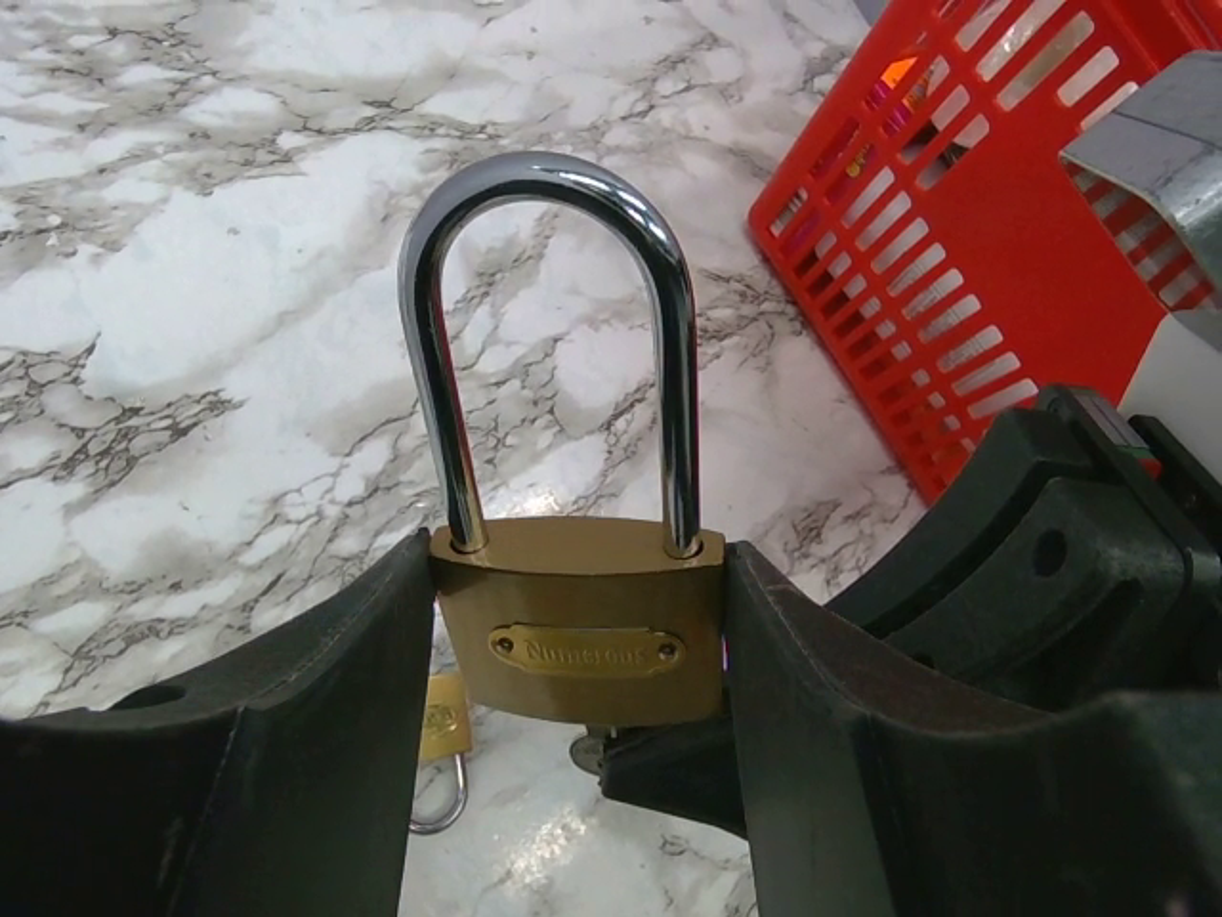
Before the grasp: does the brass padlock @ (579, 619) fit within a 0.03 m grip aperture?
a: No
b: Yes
a
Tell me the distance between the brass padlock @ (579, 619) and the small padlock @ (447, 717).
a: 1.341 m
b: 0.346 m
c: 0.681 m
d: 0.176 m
d
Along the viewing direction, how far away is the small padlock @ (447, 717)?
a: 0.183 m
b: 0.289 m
b
